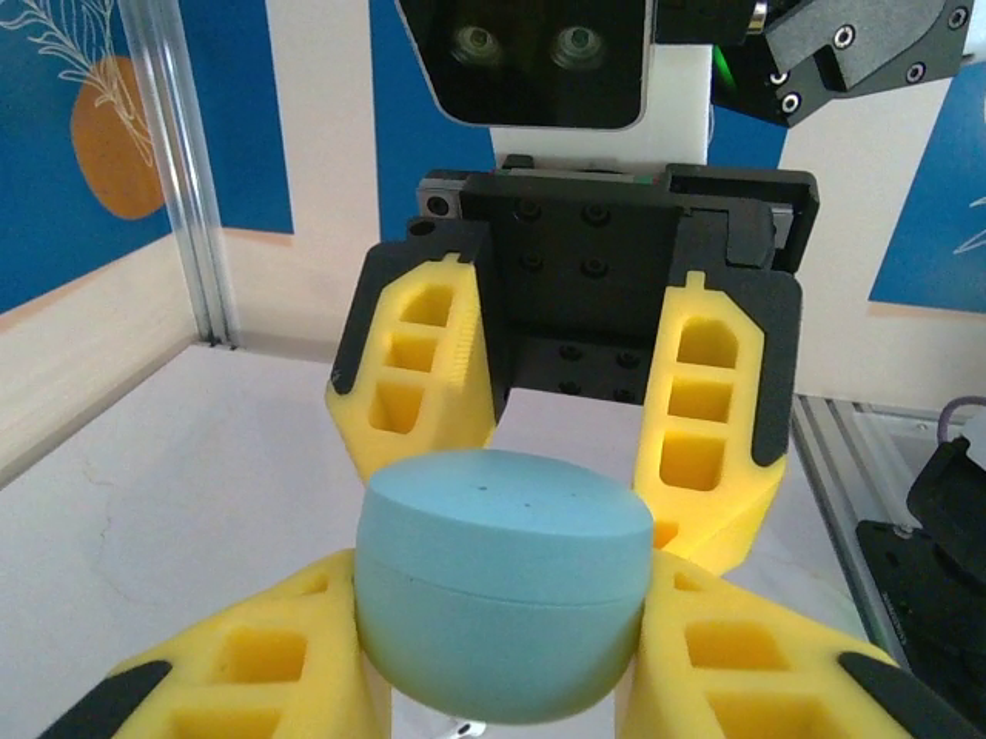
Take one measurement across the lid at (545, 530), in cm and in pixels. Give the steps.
True size ≈ 3.5 cm
Opposite edges: (364, 508), (650, 543)
Apparent size = √((650 - 364)² + (543 - 508)²) = 288 px
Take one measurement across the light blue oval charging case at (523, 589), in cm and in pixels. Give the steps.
True size ≈ 3.4 cm
Opposite edges: (356, 564), (640, 608)
Apparent size = √((640 - 356)² + (608 - 564)²) = 287 px
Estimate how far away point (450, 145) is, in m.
0.65
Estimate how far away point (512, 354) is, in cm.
17.3
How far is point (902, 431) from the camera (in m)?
0.65
